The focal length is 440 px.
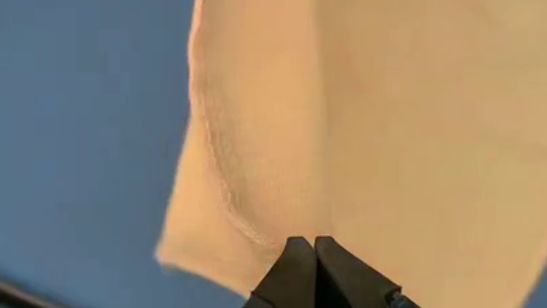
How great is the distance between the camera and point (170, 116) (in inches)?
11.90

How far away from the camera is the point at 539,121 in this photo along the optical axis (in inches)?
12.42

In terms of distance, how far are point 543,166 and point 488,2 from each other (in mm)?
124

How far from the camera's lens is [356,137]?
30.9 centimetres

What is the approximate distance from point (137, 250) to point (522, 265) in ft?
0.927

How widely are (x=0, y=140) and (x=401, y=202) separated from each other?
28.2cm

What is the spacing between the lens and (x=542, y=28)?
1.026 feet

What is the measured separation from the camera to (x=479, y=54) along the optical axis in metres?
0.312

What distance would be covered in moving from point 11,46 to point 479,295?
0.375 m

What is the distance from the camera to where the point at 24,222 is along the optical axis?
29.7cm

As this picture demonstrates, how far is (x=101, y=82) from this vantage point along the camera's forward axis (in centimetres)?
30.0

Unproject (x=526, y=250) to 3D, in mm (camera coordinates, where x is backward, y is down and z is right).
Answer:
(-317, 72, 189)

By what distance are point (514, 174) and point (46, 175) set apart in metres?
0.332

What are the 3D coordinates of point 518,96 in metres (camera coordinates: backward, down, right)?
(-0.314, -0.041, 0.175)

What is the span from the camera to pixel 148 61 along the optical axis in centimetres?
30.1

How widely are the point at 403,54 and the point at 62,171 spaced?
0.250 meters

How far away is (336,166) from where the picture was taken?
30.8cm

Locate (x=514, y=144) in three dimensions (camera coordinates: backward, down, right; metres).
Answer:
(-0.315, -0.006, 0.174)
